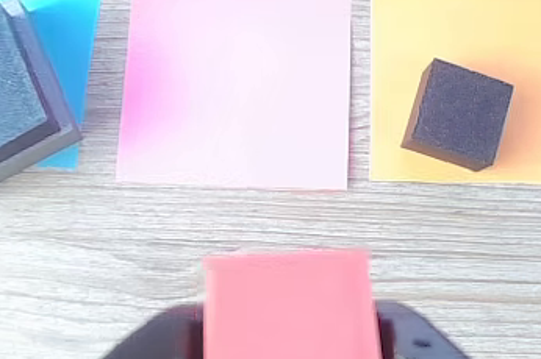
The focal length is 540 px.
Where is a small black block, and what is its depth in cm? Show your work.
Position in the image: (462, 105)
Edge pixels: (445, 159), (473, 71)
Size in pixels = √((473 - 445)² + (159 - 71)²) = 92 px
True size ≈ 5.6 cm
Distance from the camera = focal length × true size / size in pixels = 540 × 5.6 / 92 = 32.9 cm
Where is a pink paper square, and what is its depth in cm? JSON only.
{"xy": [197, 86], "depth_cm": 35.1}
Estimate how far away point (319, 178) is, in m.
0.34
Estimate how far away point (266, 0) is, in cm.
36.1
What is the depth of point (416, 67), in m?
0.35
